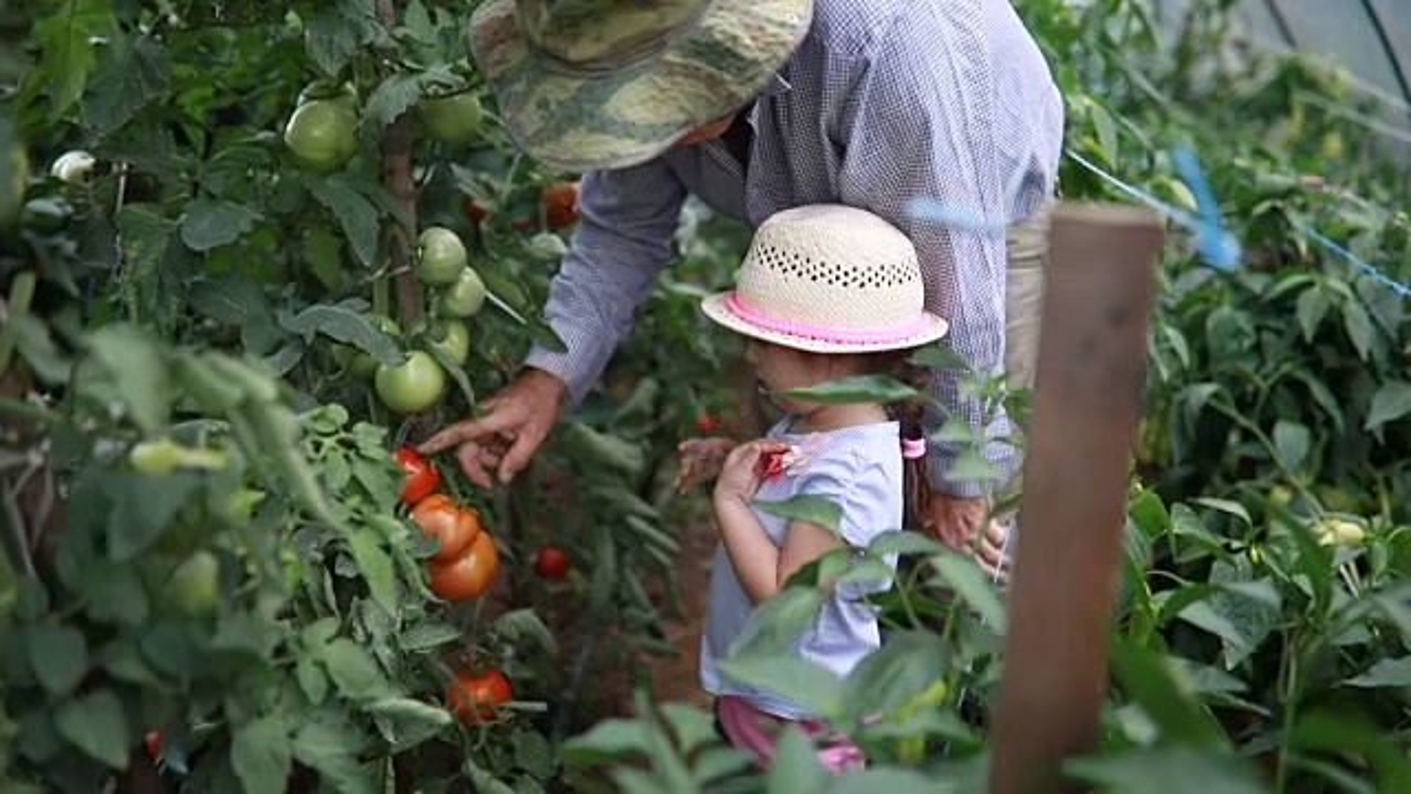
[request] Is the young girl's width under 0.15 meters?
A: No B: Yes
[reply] A
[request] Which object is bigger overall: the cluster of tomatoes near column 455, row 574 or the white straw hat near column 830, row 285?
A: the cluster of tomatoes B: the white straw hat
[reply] A
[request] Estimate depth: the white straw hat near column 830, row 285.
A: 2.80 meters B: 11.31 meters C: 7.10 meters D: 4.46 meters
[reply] A
